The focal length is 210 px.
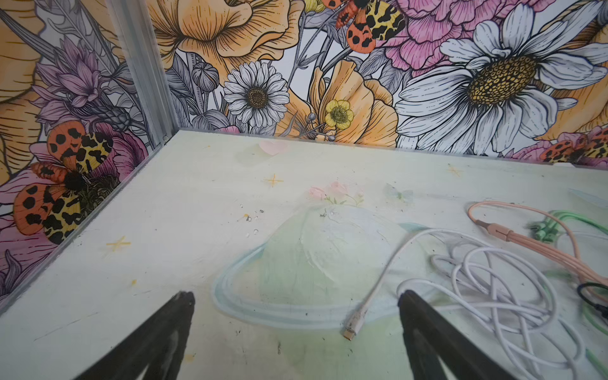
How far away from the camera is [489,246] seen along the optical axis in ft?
0.863

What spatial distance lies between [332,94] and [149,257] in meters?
0.377

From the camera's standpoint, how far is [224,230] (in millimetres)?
255

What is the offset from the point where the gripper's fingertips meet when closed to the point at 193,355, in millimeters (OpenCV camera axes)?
(-79, 75, 72)

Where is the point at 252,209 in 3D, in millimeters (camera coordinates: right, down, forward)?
(-59, 33, 283)

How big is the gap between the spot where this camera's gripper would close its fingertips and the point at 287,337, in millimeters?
111

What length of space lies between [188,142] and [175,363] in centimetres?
36.6

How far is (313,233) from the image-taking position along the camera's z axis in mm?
261

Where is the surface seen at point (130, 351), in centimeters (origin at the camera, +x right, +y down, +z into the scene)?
(-5.0, 4.8, 6.5)

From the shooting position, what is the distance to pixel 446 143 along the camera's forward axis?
0.464m

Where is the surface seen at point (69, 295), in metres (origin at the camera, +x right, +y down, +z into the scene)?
(-0.201, 0.094, 0.189)

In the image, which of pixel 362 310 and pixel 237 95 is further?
pixel 237 95

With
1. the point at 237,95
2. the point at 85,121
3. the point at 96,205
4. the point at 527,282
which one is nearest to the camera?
the point at 527,282

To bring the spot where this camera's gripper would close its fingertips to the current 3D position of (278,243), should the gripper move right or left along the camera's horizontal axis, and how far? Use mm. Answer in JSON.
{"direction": "left", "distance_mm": 20}

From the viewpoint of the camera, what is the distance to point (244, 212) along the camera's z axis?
0.912ft

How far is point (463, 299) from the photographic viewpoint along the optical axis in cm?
20.4

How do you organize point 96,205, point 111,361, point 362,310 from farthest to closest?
1. point 96,205
2. point 362,310
3. point 111,361

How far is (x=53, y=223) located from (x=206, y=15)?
13.90 inches

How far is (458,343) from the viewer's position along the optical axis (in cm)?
6.7

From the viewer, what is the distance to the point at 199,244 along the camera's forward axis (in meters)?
0.238

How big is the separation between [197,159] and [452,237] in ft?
1.269

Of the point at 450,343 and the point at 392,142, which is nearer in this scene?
the point at 450,343

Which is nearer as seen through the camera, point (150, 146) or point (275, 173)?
point (275, 173)

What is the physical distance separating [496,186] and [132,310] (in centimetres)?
52.6

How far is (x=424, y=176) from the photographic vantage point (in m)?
0.369

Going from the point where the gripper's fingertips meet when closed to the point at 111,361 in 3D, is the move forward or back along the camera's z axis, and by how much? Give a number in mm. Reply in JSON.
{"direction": "back", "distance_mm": 33}

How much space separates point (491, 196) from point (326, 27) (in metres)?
0.372
